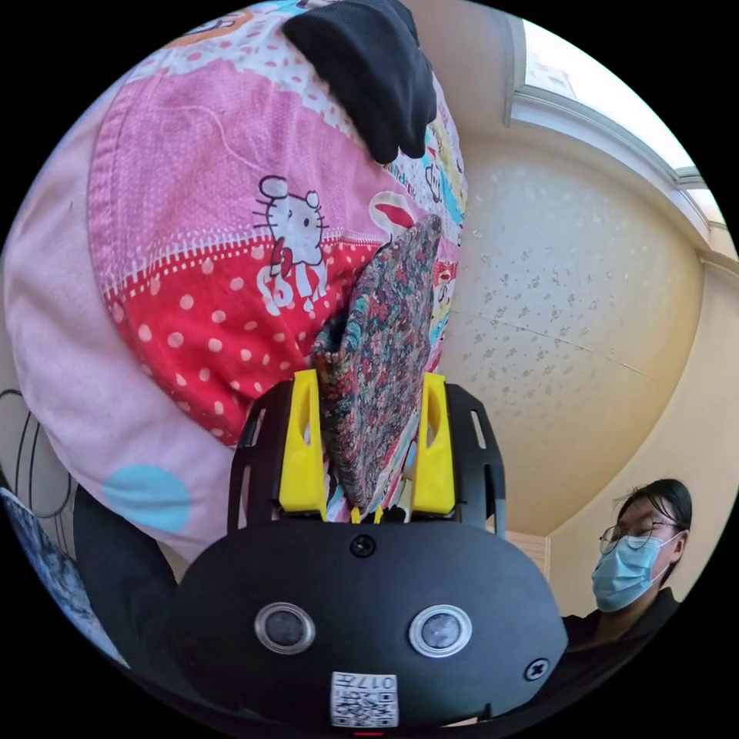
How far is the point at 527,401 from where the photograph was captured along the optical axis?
4.416ft

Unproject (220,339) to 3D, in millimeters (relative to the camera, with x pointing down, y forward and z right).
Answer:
(-19, 97, -79)

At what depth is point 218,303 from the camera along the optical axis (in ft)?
0.299

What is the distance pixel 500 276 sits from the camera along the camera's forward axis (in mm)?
1076

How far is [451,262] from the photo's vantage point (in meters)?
0.899

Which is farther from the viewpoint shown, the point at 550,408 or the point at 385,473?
the point at 550,408

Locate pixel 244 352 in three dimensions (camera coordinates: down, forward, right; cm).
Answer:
(-1.4, 11.1, -7.3)

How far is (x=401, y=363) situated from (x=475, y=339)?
43.41 inches

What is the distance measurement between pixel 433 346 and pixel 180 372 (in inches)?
45.42

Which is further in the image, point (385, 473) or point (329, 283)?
point (385, 473)

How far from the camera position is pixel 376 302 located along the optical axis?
0.843 ft

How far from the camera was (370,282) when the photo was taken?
22.8 centimetres

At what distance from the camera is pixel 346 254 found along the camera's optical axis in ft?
0.652

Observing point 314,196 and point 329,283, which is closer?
point 314,196

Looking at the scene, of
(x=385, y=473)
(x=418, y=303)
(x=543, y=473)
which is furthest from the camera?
(x=543, y=473)

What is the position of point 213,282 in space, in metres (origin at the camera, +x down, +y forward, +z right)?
(-0.047, 0.085, -0.079)

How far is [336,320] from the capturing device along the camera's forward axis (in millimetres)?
210

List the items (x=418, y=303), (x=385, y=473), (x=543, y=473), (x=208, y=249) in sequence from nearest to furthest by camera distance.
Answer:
1. (x=208, y=249)
2. (x=418, y=303)
3. (x=385, y=473)
4. (x=543, y=473)

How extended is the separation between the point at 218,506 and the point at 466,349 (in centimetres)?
150.2

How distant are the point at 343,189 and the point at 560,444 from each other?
2.115m

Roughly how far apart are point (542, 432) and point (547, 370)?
0.545 metres

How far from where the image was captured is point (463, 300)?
1.242 m

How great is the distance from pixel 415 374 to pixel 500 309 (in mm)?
975
